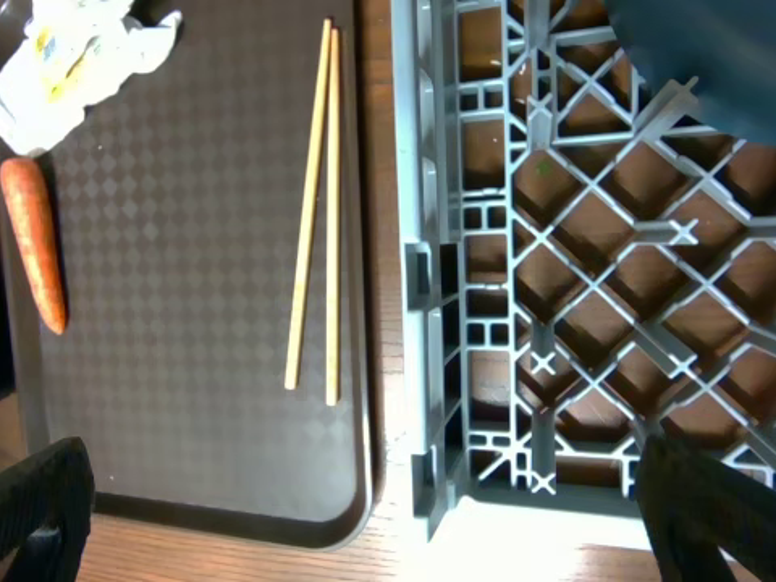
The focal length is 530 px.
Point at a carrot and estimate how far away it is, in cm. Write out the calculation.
Pixel: (25, 188)
Endpoints: (16, 157), (60, 334)
Apparent span = sqrt((60 - 16)^2 + (334 - 157)^2) = 182 px
Real span ≈ 13.8 cm
Depth = focal length * real span / apparent span = 530 * 13.8 / 182 = 40.2 cm
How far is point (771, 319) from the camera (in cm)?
26.4
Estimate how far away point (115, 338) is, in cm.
40.4
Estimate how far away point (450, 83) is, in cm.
28.7
